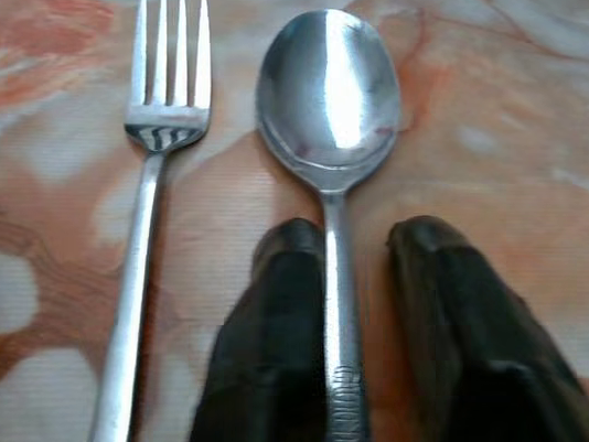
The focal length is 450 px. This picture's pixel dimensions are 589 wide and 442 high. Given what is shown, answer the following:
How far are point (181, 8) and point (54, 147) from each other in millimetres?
64

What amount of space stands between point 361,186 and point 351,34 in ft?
0.153

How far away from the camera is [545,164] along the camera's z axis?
0.452 ft

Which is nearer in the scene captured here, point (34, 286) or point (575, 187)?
point (34, 286)

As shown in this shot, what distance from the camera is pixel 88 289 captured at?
0.324 feet

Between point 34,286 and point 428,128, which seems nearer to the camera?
point 34,286

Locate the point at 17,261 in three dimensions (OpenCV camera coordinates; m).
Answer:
(-0.064, 0.009, 0.102)

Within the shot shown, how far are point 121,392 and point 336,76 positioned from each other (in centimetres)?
9.7

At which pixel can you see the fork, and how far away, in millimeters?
[146, 215], 106 millimeters

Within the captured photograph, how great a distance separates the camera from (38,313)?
0.312ft

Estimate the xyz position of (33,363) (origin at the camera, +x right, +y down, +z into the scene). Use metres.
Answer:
(-0.053, 0.029, 0.089)

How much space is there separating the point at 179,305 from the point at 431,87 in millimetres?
112

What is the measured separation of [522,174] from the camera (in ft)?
0.438

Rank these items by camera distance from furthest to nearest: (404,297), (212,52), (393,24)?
(393,24) → (212,52) → (404,297)

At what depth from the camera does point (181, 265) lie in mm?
103

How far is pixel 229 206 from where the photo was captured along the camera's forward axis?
0.114 m

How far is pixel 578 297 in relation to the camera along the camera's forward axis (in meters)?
0.110

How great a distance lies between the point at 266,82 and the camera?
0.134 meters
